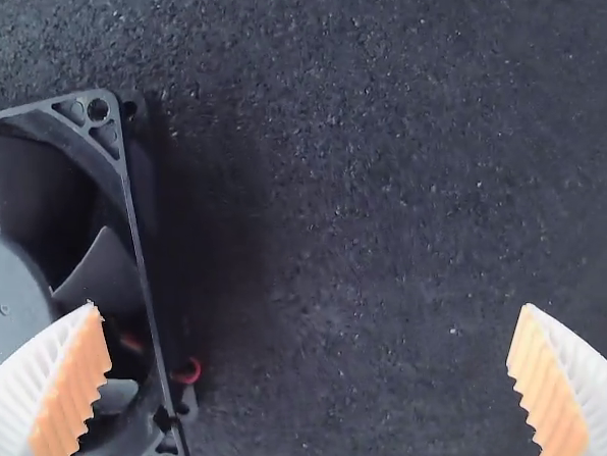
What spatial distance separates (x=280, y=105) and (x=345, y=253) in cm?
4.2

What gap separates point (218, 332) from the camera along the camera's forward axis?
0.152 metres

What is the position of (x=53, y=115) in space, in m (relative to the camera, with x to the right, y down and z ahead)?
(-0.053, -0.024, 0.106)

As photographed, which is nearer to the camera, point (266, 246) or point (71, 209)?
point (71, 209)

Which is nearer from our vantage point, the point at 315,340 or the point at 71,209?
the point at 71,209

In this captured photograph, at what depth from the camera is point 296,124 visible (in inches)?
5.53

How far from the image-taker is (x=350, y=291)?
15.2 centimetres

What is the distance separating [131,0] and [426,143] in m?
0.087

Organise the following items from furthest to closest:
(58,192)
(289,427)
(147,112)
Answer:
(289,427)
(147,112)
(58,192)

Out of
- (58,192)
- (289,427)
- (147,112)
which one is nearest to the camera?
(58,192)

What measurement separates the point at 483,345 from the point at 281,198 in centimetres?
7.5

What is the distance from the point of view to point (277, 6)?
133 millimetres

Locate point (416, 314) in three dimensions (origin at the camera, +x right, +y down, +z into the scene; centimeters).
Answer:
(3.2, 2.4, 15.4)

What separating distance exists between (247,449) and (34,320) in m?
0.080

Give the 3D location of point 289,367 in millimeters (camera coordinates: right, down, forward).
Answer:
(-4, 40, 156)

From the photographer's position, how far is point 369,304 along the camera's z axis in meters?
0.153

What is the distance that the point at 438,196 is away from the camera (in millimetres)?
147

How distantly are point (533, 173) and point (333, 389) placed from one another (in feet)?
0.279

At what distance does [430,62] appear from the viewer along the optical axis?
13.9 cm

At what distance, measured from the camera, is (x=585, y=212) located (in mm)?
151

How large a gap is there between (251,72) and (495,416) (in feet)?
0.424

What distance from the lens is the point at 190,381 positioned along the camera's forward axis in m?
0.149

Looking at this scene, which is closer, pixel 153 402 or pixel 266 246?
pixel 153 402
